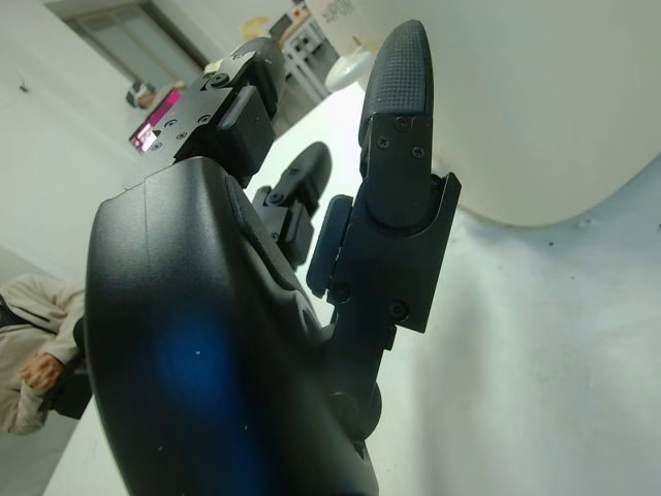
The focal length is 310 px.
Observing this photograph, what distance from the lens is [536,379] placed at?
11.2 centimetres

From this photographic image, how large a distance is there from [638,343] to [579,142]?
77mm

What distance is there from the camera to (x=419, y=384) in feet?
0.462

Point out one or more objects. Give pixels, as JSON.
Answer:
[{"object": "person", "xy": [31, 352]}]

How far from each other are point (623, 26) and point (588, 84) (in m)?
0.021

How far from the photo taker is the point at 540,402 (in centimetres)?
10.7

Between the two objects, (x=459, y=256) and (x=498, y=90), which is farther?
(x=459, y=256)

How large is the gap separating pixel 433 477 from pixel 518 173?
12.7 centimetres

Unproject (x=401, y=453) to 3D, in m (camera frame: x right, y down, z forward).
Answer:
(0.033, 0.090, 0.129)

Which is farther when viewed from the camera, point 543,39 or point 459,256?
point 459,256

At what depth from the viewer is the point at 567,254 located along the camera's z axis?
0.428ft

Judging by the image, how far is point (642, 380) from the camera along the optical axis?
0.092 meters

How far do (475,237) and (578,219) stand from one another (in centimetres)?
4.5

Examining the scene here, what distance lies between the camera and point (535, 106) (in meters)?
0.114

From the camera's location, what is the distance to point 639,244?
0.374 feet

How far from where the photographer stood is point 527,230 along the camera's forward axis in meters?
0.150

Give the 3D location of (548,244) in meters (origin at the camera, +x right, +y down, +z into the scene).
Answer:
(0.102, 0.002, 0.138)
